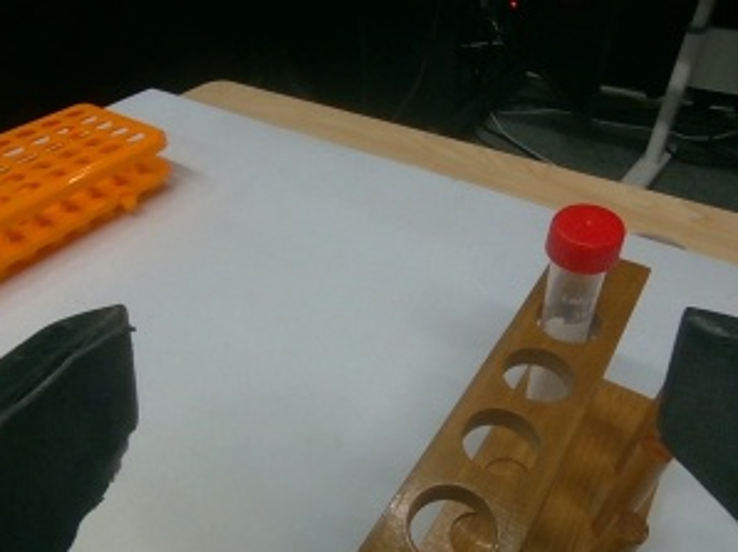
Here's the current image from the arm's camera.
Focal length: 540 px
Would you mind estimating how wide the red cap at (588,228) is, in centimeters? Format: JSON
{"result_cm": 2.0}
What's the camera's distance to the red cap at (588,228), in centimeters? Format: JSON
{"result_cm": 15.7}
